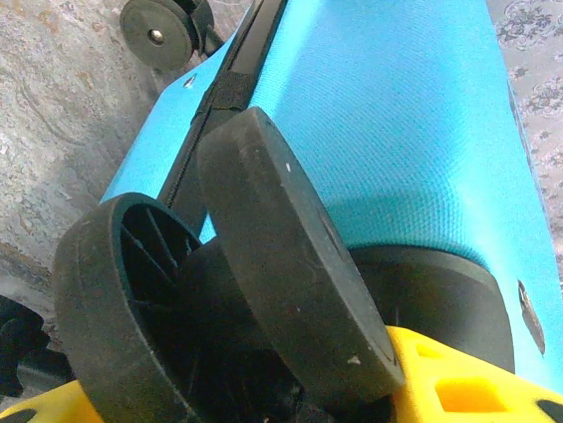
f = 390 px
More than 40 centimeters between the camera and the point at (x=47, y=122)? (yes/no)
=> no
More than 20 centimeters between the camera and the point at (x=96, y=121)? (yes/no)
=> yes
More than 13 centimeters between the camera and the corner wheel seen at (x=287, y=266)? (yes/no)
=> no
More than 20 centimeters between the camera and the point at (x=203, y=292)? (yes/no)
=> no
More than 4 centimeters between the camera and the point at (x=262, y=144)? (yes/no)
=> yes
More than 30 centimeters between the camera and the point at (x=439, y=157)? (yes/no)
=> no
